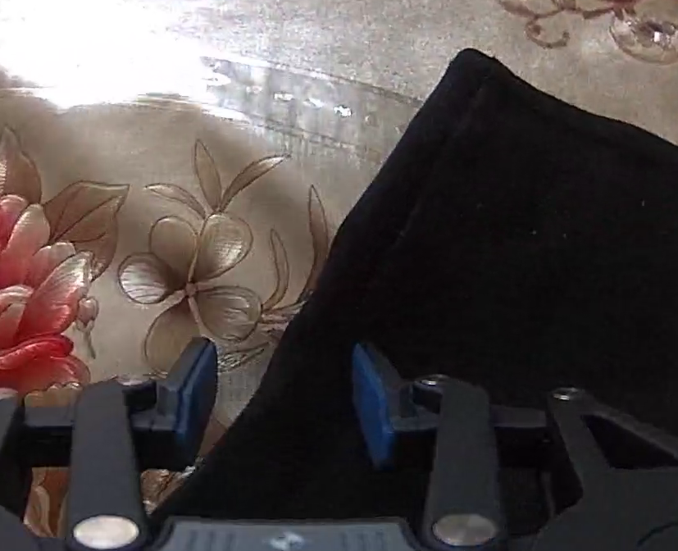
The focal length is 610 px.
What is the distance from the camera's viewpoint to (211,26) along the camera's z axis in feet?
0.654

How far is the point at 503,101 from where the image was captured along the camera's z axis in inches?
6.61

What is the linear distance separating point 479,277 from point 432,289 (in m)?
0.013

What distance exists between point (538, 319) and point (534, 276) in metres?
0.011

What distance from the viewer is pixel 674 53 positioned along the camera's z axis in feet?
0.645

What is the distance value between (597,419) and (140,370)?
121mm

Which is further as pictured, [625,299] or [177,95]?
[177,95]

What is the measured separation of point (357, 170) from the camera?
0.176 metres

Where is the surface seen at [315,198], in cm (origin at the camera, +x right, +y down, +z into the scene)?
(-0.7, -2.2, 17.6)

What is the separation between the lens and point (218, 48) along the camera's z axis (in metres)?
0.196

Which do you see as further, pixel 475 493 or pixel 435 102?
pixel 435 102

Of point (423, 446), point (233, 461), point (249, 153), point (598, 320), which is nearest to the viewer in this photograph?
point (423, 446)

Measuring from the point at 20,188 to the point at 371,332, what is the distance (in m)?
0.124

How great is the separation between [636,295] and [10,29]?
239mm

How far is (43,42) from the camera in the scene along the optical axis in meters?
0.199

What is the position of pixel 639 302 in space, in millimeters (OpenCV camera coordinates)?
(81, 9, 151)

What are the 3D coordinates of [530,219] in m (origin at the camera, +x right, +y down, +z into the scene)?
(0.051, -0.014, 0.157)

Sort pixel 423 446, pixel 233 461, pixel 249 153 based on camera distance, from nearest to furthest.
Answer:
pixel 423 446 < pixel 233 461 < pixel 249 153

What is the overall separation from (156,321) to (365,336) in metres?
0.061

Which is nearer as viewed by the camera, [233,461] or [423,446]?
[423,446]

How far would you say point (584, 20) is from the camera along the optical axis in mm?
201

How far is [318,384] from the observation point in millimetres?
137

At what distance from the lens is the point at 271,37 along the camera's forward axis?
0.197m
